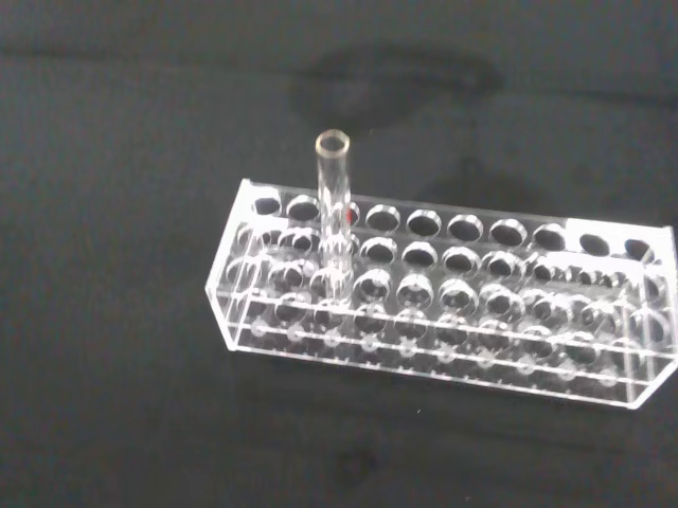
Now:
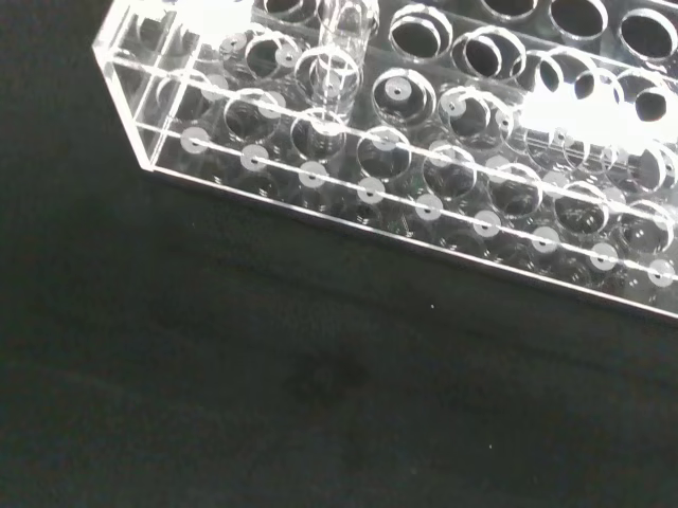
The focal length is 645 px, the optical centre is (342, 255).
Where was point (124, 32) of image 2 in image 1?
[220, 277]
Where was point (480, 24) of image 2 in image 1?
[411, 242]
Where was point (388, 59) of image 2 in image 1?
[366, 266]
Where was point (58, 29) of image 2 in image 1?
[173, 273]
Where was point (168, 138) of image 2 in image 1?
[243, 329]
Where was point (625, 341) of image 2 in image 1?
[551, 420]
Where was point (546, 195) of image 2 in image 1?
[470, 332]
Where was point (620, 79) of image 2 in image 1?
[496, 260]
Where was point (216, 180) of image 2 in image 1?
[274, 350]
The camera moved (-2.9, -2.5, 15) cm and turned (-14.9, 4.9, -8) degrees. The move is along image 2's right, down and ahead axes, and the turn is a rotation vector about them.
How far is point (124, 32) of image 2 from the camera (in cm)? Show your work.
In image 1: (220, 277)
Lens distortion: small
Without the rotation = (220, 277) rotated by (14.9, -4.9, 8) degrees = (167, 83)
Shift in y = 83 − 32 = 51 px
Pixels from centre = 83 − 255 = -172 px
Depth = (focal length × move down − pixels from centre × move ahead) ÷ shift = (645 × (-2.5) − (-172) × 15) ÷ 51 = (-1612.5 − (-2580)) ÷ 51 = 967.5 ÷ 51 = 19.0 cm
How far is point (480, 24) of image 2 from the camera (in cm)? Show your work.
In image 1: (411, 242)
Lens distortion: small
Without the rotation = (411, 242) rotated by (14.9, -4.9, 8) degrees = (370, 77)
Shift in x = 370 − 480 = -110 px
Pixels from centre = 370 − 342 = 28 px
Depth = (focal length × move right − pixels from centre × move ahead) ÷ shift = (645 × (-2.9) − 28 × 15) ÷ (-110) = (-1870.5 − 420) ÷ (-110) = -2290.5 ÷ (-110) = 20.8 cm
